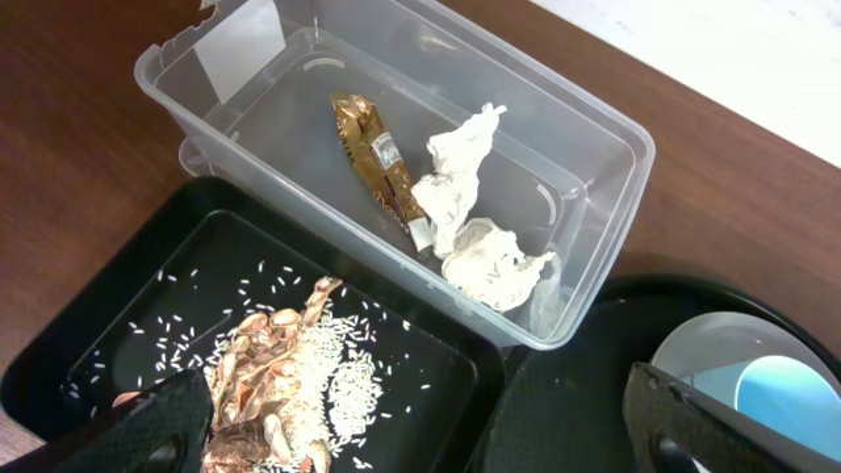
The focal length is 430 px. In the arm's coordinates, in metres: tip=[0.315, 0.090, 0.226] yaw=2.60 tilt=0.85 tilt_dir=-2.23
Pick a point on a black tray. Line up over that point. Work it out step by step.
Black tray: at (214, 234)
Where the gripper would land: (372, 403)
Error right in the picture ≈ -0.132 m
Error up in the picture ≈ 0.122 m
Picture right, in the arm's axes = (cos(yaw), sin(yaw)) = (cos(2.60), sin(2.60)) = (-0.857, 0.516)
Picture up, in the arm's axes = (-sin(yaw), cos(yaw)) = (-0.516, -0.857)
Move = error right × picture right + error up × picture up = -0.132 × (-0.857, 0.516) + 0.122 × (-0.516, -0.857) = (0.050, -0.173) m
Target = tip + move = (0.315, 0.090) + (0.050, -0.173) = (0.365, -0.083) m
Distance to move = √(0.050² + (-0.173)²) = 0.180 m
Lined up to begin with (within 0.02 m)? 0.180 ≥ 0.02, so no
